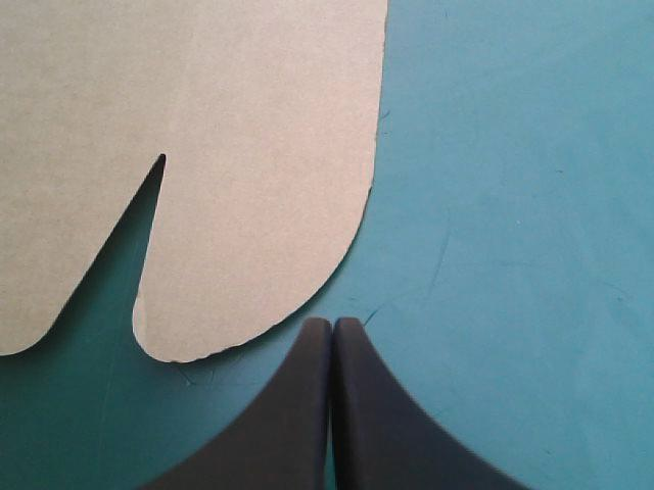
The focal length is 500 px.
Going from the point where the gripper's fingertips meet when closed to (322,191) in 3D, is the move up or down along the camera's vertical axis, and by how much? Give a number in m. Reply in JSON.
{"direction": "up", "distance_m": 0.046}

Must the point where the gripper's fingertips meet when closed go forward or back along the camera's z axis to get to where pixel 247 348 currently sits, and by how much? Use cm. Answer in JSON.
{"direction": "forward", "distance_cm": 9.2}

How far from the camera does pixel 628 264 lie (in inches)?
8.84

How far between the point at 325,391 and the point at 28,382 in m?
0.18

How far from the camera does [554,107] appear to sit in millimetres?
253

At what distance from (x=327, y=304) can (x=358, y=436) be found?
0.15 m

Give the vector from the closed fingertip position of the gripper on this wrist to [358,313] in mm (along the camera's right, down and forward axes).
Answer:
(13, 8, 97)

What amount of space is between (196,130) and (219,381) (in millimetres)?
120

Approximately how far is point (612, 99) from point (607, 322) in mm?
113

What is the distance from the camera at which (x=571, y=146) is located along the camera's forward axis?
0.806ft

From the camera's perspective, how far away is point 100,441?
20.3 cm

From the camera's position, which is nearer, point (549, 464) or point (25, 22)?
point (549, 464)

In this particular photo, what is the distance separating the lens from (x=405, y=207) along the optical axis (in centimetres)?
23.6

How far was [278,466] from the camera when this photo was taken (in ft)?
0.21

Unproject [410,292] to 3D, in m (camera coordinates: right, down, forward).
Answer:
(0.037, 0.031, 0.222)

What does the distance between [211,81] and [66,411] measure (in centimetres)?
16.6

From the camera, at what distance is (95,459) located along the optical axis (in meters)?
0.20

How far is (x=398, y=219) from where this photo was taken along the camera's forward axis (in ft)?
0.77

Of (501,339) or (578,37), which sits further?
(578,37)

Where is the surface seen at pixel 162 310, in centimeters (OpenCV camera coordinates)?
(-7.1, 3.9, 22.0)

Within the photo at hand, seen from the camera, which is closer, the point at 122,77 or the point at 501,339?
the point at 501,339

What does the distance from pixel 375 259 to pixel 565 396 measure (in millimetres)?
94

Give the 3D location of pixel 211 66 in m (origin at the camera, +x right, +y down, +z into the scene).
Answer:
(-0.060, -0.081, 0.264)

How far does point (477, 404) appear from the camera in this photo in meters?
0.20

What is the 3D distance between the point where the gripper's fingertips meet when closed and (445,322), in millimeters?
108
